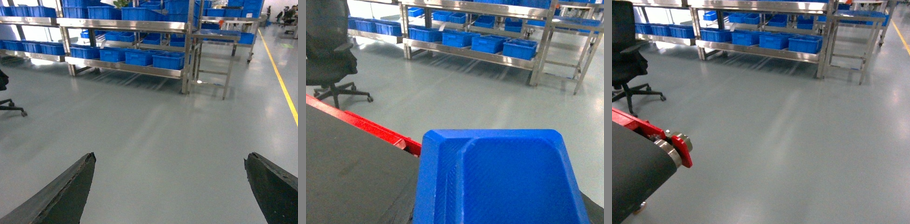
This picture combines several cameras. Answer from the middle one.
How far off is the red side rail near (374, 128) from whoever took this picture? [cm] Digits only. 52.4
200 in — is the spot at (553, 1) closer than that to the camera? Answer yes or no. yes
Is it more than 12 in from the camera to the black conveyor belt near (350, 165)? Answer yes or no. yes
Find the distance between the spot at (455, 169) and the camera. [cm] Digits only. 6.3
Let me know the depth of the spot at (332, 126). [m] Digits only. 0.524
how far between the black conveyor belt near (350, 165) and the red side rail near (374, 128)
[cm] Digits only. 12.8
